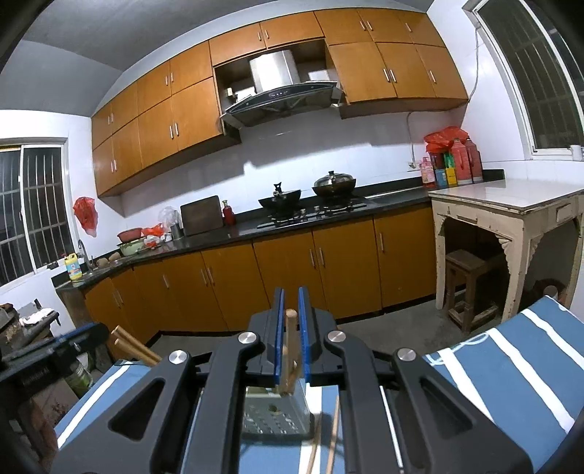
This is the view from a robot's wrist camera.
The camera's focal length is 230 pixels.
depth of the point at [176, 131] = 4.9 ft
the point at [174, 156] depth estimate = 5.3 ft
depth reading for the holder near [277, 412] = 0.7 ft
camera depth of the point at [242, 219] = 6.4 ft
the point at [201, 55] camera range = 4.3 ft
line length the point at [176, 131] to the holder near [277, 412] = 6.2 ft
real distance the point at [453, 127] to the point at [141, 160] = 9.2 ft
